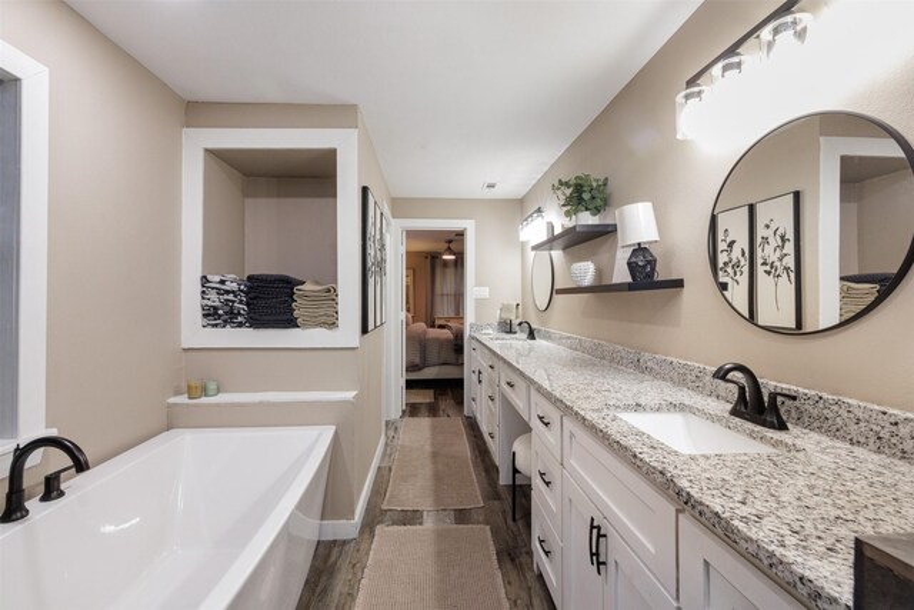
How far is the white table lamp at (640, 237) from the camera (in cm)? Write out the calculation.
Edge pixels: (634, 202), (644, 282)
Real size ~ 35.2 cm
Apparent size = sqrt((644 - 634)**2 + (282 - 202)**2) = 81 px
Focal length ~ 380 px
Distance = focal length * real size / apparent size = 380 * 35.2 / 81 = 165.1 cm
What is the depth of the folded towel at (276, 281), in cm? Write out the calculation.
Edge pixels: (246, 278), (305, 281)
Real size ~ 31.2 cm
Apparent size = sqrt((305 - 246)**2 + (281 - 278)**2) = 59 px
Distance = focal length * real size / apparent size = 380 * 31.2 / 59 = 200.9 cm
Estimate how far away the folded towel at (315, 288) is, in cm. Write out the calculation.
Edge pixels: (294, 287), (337, 288)
Real size ~ 22.8 cm
Apparent size = sqrt((337 - 294)**2 + (288 - 287)**2) = 43 px
Distance = focal length * real size / apparent size = 380 * 22.8 / 43 = 201.5 cm
